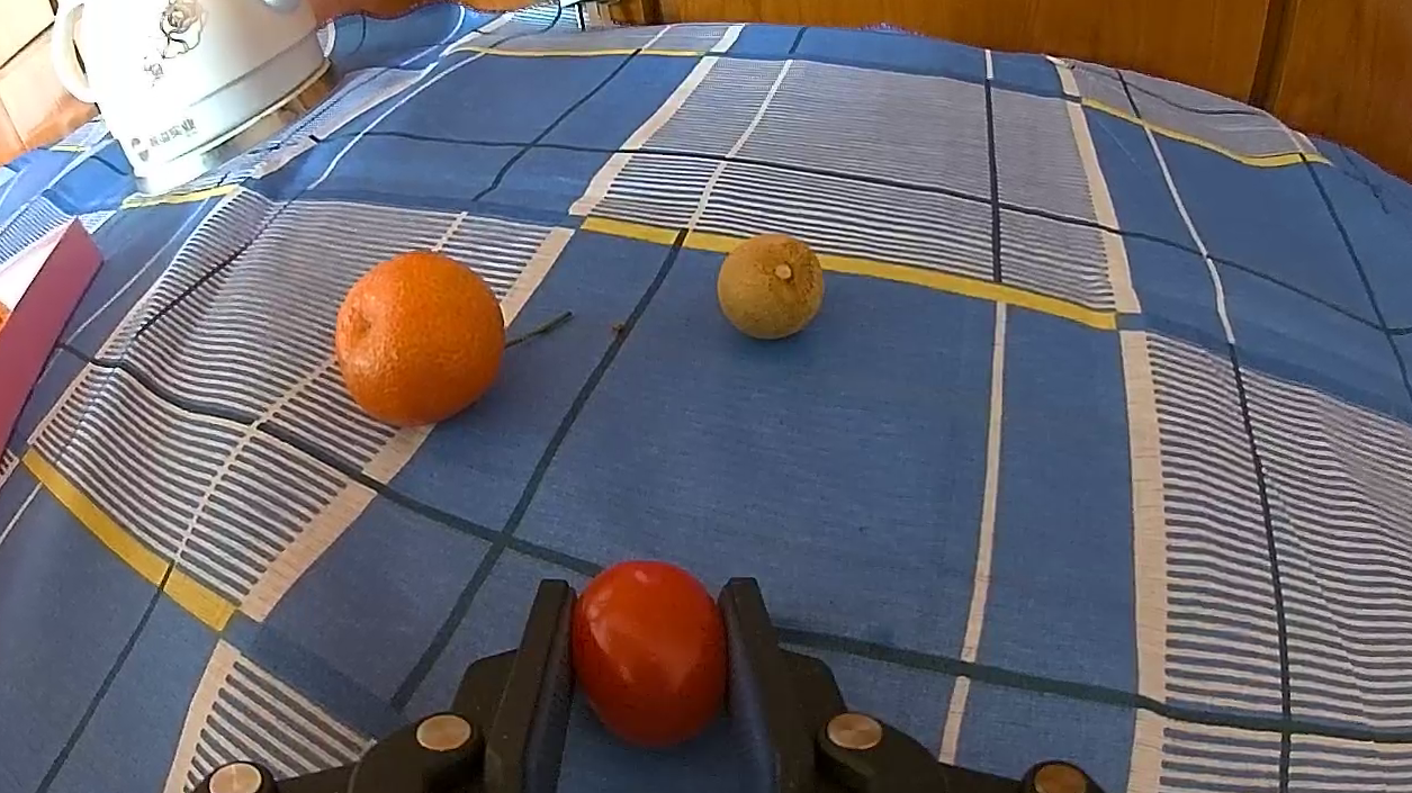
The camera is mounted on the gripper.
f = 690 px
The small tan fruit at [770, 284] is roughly 1.0 in across.
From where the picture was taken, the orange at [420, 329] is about 5.7 in away.
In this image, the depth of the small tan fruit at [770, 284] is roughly 6.2 in.
